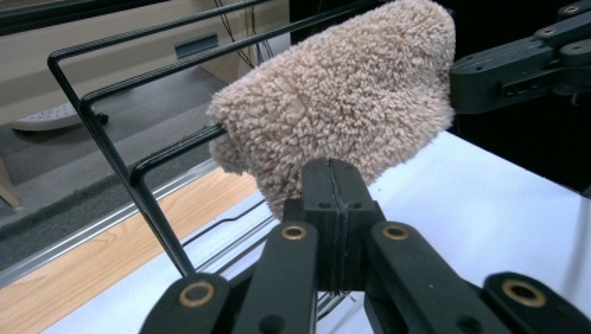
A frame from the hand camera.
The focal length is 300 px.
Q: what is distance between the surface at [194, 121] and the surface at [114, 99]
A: About 1.8 ft apart.
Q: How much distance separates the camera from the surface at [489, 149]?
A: I'd say 4.0 ft.
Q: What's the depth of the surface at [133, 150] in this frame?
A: Estimated at 4.6 ft.
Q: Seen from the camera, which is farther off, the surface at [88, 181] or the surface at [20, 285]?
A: It would be the surface at [88, 181].
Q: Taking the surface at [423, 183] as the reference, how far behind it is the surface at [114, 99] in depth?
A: Something like 4.1 ft.
